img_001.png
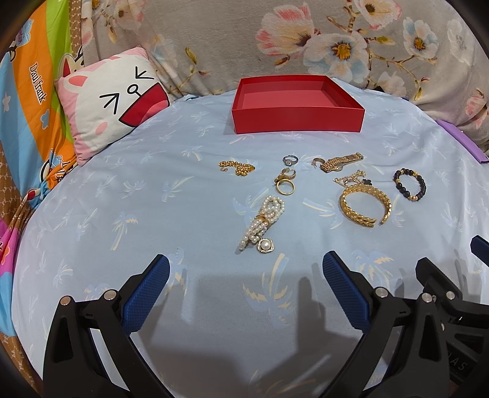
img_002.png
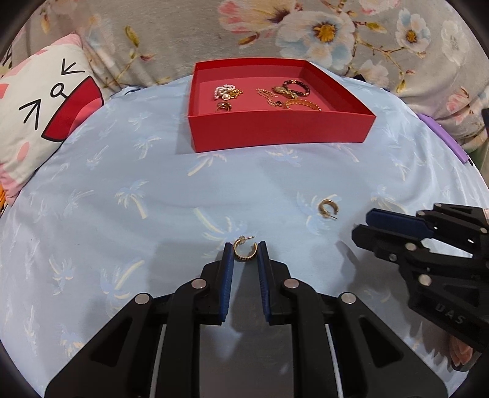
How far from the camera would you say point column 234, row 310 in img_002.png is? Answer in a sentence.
The depth of point column 234, row 310 in img_002.png is 4.1 inches.
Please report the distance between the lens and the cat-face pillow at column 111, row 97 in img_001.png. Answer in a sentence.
From where the picture was taken, the cat-face pillow at column 111, row 97 in img_001.png is about 14.7 inches away.
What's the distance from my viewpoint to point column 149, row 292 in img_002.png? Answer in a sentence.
The camera is separated from point column 149, row 292 in img_002.png by 4.2 inches.
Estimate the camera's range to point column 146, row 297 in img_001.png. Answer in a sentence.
The camera depth at point column 146, row 297 in img_001.png is 3.0 inches.
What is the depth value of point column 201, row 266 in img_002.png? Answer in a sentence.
The distance from the camera to point column 201, row 266 in img_002.png is 4.8 inches.
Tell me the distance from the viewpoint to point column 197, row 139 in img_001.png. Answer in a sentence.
Seen from the camera, point column 197, row 139 in img_001.png lies at a depth of 13.1 inches.
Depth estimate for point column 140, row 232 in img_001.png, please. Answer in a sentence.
Relative to the camera, point column 140, row 232 in img_001.png sits at a depth of 7.2 inches.
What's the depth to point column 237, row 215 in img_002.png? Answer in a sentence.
From where the picture was taken, point column 237, row 215 in img_002.png is about 5.9 inches away.
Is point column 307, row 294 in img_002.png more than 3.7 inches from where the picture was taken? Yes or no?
no
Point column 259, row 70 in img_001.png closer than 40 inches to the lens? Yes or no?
yes
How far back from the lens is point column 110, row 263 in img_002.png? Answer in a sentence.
Point column 110, row 263 in img_002.png appears at a camera distance of 4.6 inches.
